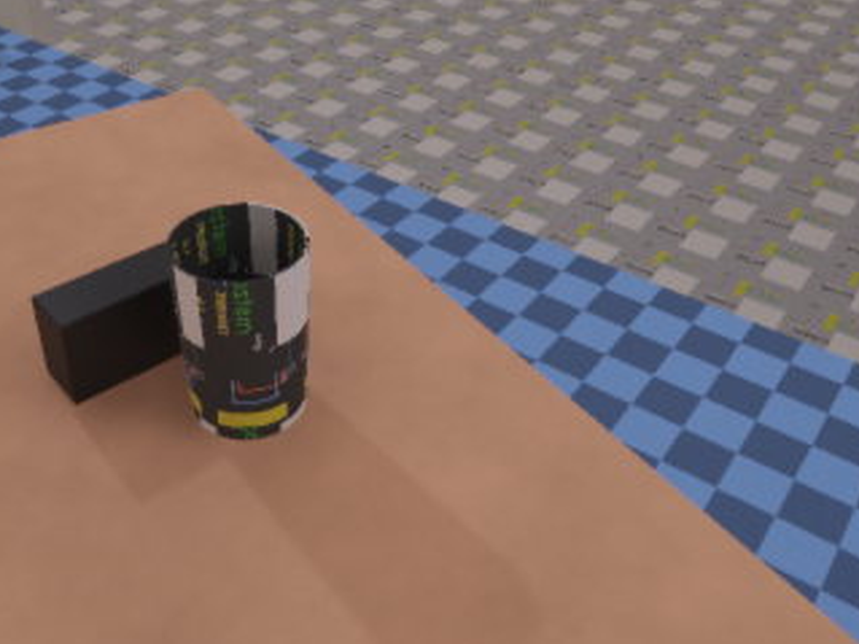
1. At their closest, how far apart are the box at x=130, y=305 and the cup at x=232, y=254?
15 millimeters
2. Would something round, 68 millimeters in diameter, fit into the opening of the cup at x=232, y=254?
no
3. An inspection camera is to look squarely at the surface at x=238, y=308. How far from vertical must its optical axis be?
89 deg
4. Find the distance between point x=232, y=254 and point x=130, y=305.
43 millimeters
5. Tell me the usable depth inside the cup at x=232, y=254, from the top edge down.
71 millimeters
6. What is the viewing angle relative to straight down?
51 deg
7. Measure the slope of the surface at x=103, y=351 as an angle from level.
90 deg
